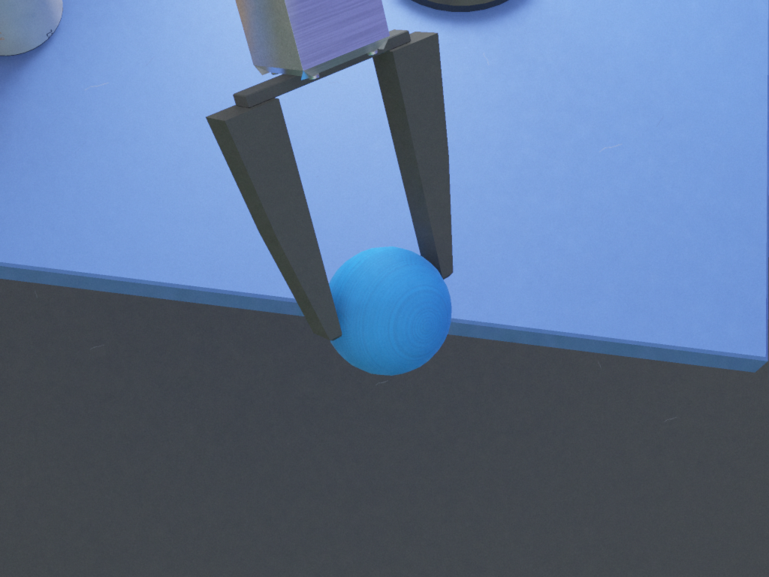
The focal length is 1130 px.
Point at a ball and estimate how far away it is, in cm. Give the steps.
Pixel: (390, 310)
Endpoints: (389, 246), (391, 375)
Span in pixels = sqrt((391 - 389)^2 + (375 - 246)^2) = 129 px
Actual span ≈ 6.5 cm
Distance = focal length * actual span / span in pixels = 1130 * 6.5 / 129 = 56.9 cm
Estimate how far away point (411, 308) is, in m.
0.553
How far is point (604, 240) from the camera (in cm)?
75.7
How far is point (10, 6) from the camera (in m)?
0.747
